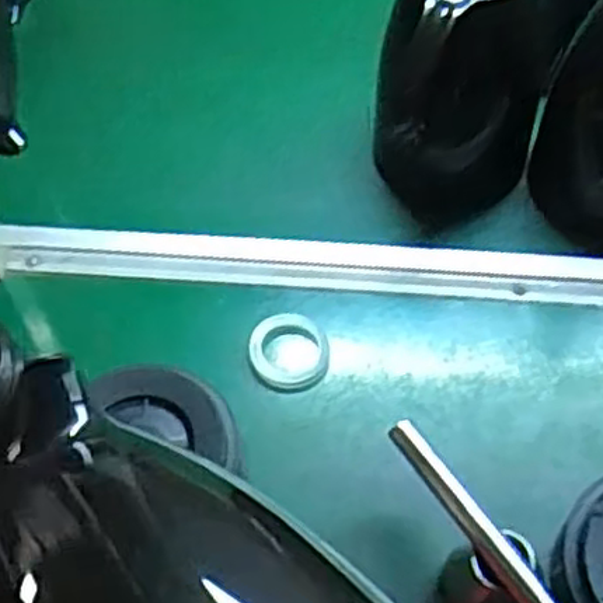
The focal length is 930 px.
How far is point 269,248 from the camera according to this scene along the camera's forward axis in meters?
0.718

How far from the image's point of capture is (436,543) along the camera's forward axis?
1.937 feet

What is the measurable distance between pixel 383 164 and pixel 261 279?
0.135 meters

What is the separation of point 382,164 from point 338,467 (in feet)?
0.809

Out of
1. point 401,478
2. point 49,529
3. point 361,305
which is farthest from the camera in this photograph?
point 361,305

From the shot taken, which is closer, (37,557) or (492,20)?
(37,557)

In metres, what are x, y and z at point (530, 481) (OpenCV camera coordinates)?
(0.151, 0.119, 0.617)

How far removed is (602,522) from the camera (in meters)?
0.540

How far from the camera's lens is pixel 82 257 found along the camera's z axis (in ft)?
2.377

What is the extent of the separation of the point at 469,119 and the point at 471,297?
136 millimetres

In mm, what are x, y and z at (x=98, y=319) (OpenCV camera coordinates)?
(-150, 13, 693)

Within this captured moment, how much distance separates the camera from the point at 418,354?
0.668 metres

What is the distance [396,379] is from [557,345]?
0.119m

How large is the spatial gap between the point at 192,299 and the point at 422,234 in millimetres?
187

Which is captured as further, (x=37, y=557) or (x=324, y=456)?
(x=324, y=456)

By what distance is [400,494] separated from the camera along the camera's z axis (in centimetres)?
61.5

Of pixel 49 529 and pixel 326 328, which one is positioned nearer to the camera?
pixel 49 529

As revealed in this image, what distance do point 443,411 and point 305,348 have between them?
4.22 inches

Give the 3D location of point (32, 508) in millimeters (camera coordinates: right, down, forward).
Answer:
(-100, 77, 350)

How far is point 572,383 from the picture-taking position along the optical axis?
2.146 ft

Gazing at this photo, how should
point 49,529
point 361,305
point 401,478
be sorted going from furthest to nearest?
point 361,305 > point 401,478 > point 49,529

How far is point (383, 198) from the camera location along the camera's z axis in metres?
0.749

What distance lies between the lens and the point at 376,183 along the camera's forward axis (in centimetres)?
76.2
